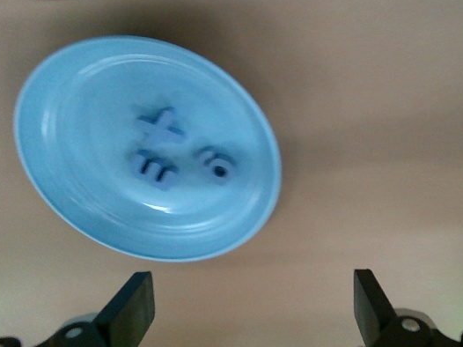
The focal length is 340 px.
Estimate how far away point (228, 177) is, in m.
0.274
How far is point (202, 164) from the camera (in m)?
0.273
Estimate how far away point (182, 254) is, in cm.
30.9
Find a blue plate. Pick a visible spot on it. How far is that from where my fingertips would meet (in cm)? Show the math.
Where the fingertips would meet: at (255, 275), depth ≈ 16.4 cm
Blue plate: at (145, 145), depth ≈ 26.9 cm
Ahead = object depth - fingertip depth = 26.9 - 16.4 = 10.5 cm
Right of the fingertips ≈ -9.3 cm
Down from the fingertips ≈ -6.4 cm
Distance = √(ahead² + right² + down²) = √(10.5² + (-9.3)² + (-6.4)²) = 15.4 cm
